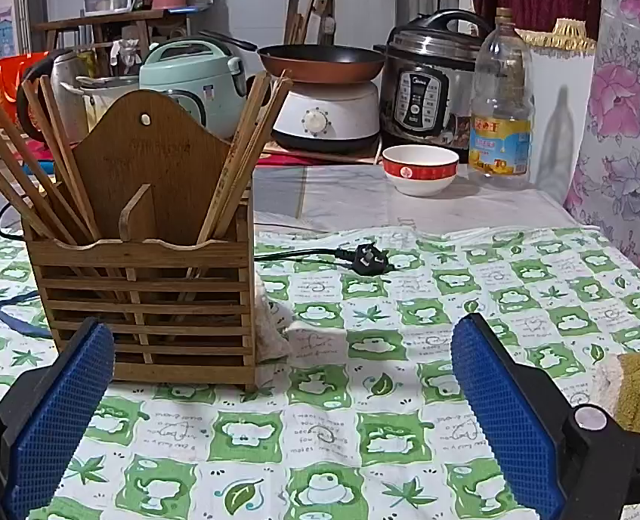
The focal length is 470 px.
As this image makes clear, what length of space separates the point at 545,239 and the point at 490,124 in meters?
0.247

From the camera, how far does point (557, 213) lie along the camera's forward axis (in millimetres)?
621

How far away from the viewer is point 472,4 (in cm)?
92.2

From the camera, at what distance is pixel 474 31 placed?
83.9 centimetres

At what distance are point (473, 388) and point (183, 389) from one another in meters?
0.258

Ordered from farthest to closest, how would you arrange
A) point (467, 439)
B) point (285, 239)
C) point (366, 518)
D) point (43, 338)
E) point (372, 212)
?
point (372, 212) > point (285, 239) > point (43, 338) > point (467, 439) > point (366, 518)

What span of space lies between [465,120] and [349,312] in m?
0.579

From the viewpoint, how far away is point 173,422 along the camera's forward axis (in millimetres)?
282

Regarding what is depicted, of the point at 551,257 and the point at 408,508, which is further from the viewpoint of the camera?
the point at 551,257

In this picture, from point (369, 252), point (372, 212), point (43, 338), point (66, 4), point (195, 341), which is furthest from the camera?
point (66, 4)

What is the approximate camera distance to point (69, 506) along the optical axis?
8.23 inches

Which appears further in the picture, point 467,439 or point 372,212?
point 372,212

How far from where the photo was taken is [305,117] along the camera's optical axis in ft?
2.711

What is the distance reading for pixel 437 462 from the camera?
0.256m

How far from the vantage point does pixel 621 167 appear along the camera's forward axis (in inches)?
21.79

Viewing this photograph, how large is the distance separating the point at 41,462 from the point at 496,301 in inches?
16.08

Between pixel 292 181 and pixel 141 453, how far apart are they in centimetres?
58.0

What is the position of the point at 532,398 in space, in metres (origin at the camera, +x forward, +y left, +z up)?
(0.077, -0.039, -0.026)

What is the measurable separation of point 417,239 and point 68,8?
249.8 cm

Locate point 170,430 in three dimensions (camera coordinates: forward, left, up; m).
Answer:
(0.276, 0.093, -0.113)

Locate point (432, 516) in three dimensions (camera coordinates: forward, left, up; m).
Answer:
(0.220, -0.062, -0.141)

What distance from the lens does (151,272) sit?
272 mm

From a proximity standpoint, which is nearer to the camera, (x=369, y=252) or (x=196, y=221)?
(x=196, y=221)
